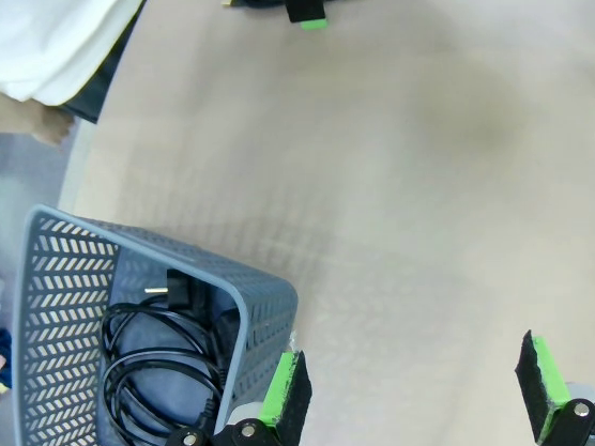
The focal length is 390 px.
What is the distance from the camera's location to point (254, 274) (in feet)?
0.972

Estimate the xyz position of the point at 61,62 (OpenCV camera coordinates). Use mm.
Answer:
(-278, -190, 369)

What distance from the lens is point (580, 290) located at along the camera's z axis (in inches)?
10.23

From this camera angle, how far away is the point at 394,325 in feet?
0.996

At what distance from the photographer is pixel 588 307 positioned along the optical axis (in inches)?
10.08

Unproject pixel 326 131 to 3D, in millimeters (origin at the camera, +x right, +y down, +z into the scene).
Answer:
(25, -80, 332)

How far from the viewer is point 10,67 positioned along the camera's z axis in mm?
336

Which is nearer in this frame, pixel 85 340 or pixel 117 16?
pixel 85 340

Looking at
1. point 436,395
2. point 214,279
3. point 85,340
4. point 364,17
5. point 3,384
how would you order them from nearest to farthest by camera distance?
point 214,279 → point 436,395 → point 364,17 → point 85,340 → point 3,384

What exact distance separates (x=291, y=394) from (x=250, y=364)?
128mm

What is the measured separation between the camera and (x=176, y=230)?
0.368 metres

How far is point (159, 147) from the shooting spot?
0.381m

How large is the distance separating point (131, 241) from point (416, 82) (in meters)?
0.261

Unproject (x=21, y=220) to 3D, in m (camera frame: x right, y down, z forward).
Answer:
(-1.457, -0.029, 1.687)

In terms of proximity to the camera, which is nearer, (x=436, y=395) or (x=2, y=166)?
(x=436, y=395)

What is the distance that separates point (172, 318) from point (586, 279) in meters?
0.376

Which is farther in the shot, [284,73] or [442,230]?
[284,73]

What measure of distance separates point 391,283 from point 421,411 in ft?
0.376

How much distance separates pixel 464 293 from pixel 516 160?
0.391 feet

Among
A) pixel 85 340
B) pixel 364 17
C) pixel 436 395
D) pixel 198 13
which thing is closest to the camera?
pixel 436 395

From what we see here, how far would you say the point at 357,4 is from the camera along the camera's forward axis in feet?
1.091

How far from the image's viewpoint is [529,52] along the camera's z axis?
284 millimetres

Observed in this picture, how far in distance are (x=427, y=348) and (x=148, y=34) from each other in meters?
0.448
